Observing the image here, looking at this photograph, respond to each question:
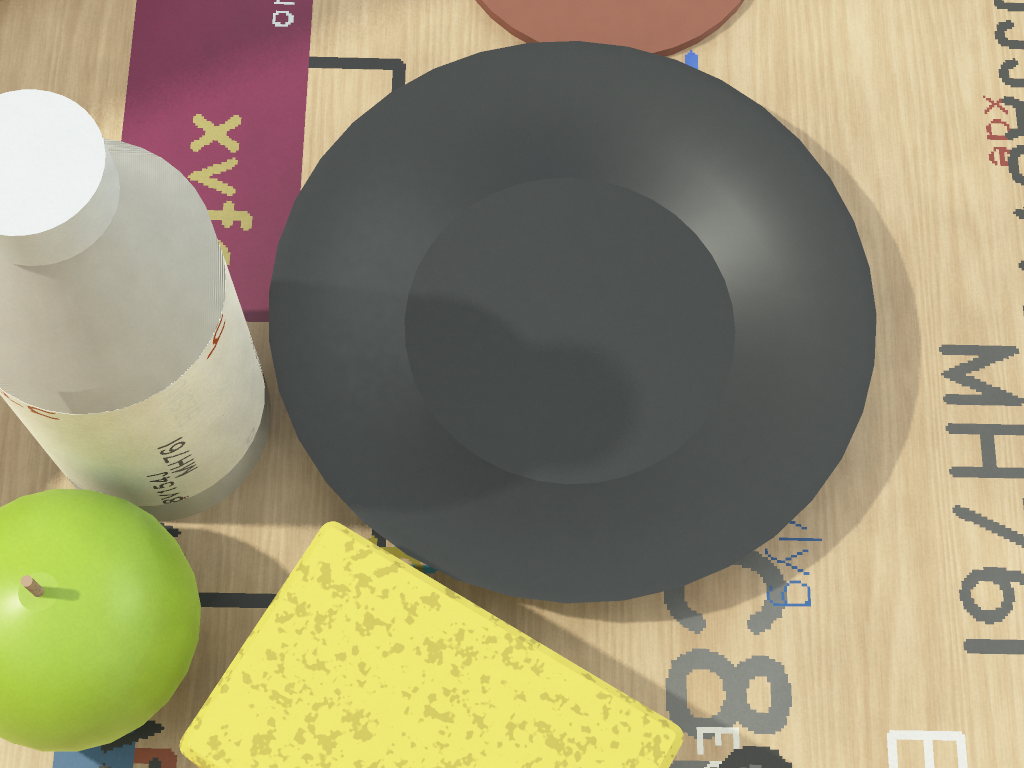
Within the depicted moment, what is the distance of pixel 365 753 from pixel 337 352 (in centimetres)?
11.1

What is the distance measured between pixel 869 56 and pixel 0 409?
0.264 metres

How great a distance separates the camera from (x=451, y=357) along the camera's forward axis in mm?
433

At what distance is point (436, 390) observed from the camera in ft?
1.411

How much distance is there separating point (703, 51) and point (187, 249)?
200mm

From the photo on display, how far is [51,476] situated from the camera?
1.390 feet

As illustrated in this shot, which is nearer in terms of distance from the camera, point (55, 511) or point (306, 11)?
point (55, 511)

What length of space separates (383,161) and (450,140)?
0.020 meters

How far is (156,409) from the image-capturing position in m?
0.349

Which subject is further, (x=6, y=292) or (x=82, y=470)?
(x=82, y=470)

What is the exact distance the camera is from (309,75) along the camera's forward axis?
46.7cm

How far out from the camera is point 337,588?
37.4cm

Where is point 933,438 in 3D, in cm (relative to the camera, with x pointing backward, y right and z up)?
(-43.3, 11.2, -1.4)

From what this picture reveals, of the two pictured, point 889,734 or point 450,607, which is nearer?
point 450,607

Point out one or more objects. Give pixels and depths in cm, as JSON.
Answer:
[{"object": "plate", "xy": [572, 322], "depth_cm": 43.8}]

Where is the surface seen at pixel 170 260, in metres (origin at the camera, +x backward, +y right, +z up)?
(-0.325, -0.068, 0.025)

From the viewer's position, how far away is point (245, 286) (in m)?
0.444

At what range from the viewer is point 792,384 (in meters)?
0.425
